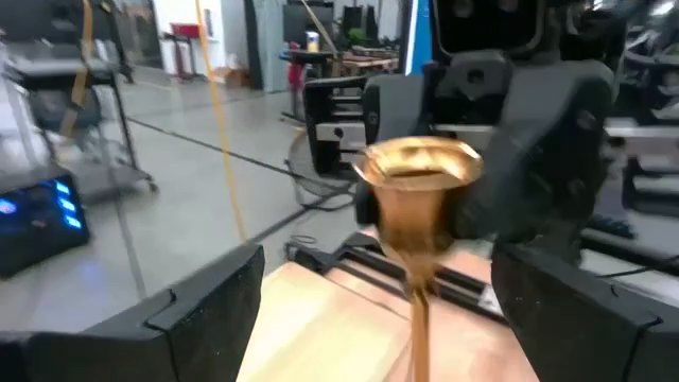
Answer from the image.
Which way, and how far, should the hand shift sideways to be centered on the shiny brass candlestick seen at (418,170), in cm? I'd say 1.1 cm to the right.
